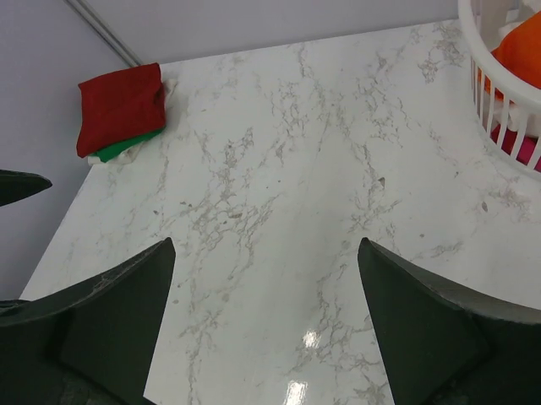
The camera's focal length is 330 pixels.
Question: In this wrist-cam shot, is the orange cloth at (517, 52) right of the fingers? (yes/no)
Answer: yes

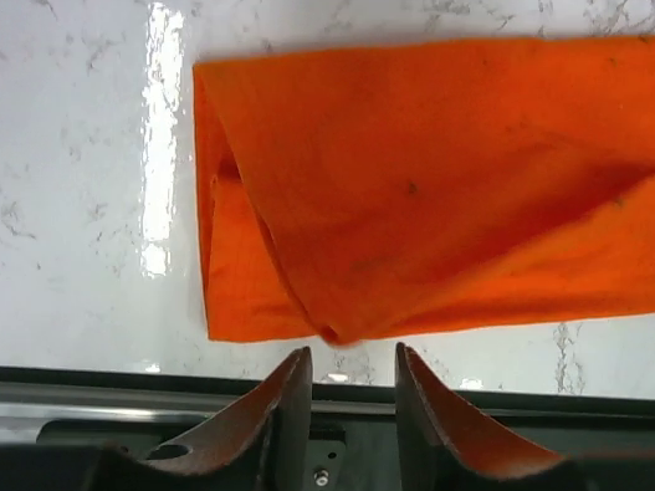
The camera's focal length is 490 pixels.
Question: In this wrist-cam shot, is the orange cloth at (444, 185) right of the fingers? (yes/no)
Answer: yes

